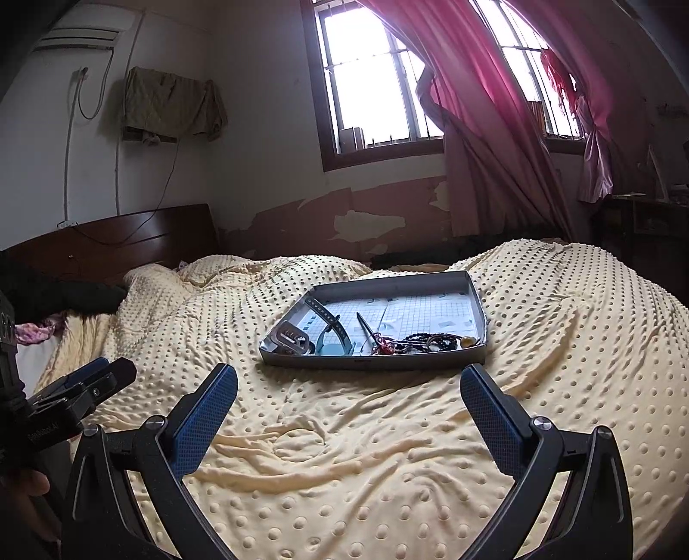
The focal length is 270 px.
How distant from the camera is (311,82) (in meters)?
1.175

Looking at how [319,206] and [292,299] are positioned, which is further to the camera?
[319,206]

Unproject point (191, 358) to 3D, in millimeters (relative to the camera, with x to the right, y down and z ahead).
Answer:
(-263, 116, 386)

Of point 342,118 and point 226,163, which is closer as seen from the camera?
point 342,118

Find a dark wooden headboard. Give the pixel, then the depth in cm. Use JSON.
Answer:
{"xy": [129, 241], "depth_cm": 101.9}

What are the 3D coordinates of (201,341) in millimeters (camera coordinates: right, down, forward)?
(-279, 99, 453)

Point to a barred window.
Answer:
(370,82)

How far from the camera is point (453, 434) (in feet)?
0.658

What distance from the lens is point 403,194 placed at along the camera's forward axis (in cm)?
123.3

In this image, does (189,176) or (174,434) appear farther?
(189,176)

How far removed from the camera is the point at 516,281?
0.437 metres

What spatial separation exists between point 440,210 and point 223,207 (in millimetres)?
1369

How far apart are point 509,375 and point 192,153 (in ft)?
6.453

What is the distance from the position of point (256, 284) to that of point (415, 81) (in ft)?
4.468

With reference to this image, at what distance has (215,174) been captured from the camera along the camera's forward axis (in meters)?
1.545

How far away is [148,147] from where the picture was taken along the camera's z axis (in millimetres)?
1077

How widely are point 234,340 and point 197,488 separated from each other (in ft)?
1.008

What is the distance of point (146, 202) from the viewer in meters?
1.136

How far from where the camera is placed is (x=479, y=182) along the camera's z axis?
1046 mm
